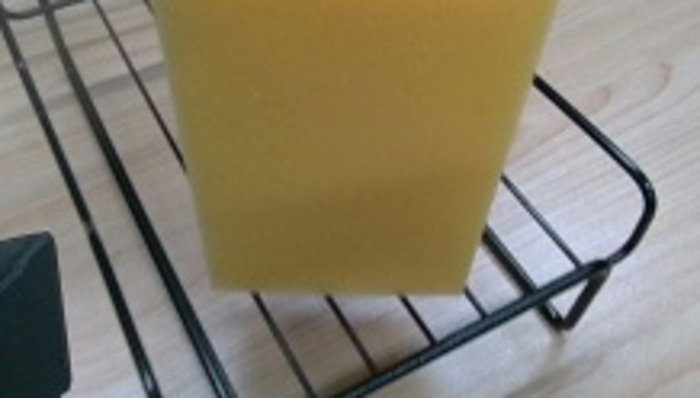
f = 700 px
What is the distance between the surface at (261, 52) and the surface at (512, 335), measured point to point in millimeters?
I get 142 millimetres.
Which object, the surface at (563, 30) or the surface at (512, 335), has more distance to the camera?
The surface at (563, 30) is further away.
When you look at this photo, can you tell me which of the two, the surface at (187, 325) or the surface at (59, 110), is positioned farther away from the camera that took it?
The surface at (59, 110), I'd say.
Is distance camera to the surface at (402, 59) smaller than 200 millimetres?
Yes
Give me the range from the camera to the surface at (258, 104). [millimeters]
I'd say 134 millimetres.
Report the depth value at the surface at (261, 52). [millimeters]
It's roughly 125 millimetres from the lens.
